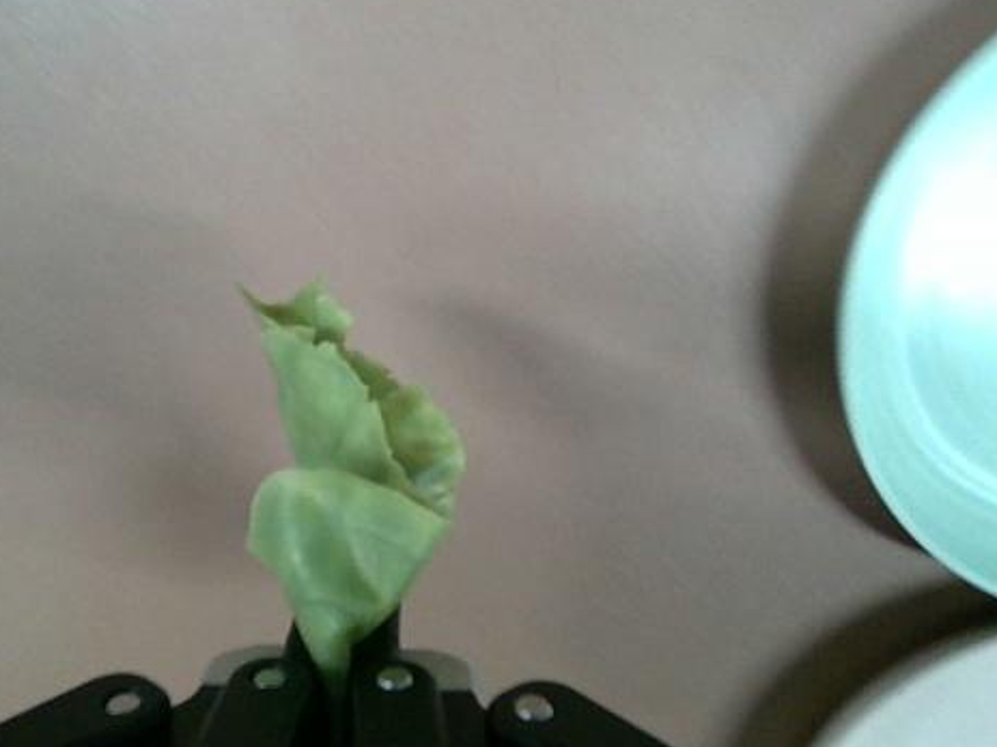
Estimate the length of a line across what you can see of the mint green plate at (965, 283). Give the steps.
True size: about 15.2 cm
Edge pixels: (962, 67), (962, 578)
Size in the image = 578 - 67 = 511 px
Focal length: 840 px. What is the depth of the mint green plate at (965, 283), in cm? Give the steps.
Depth = focal length * true size / size in the image = 840 * 15.2 / 511 = 25.0 cm
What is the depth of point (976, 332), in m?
0.257
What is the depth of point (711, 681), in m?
0.295
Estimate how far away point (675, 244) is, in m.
0.259
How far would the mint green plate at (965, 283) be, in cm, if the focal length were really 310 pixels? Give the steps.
Depth = focal length * true size / size in the image = 310 * 15.2 / 511 = 9.2 cm
